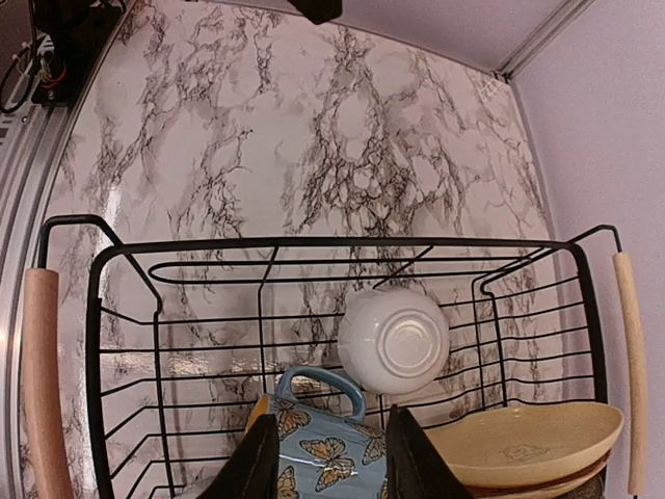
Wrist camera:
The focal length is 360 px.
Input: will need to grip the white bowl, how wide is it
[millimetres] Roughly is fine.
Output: 104 mm
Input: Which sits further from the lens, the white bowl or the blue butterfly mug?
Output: The white bowl
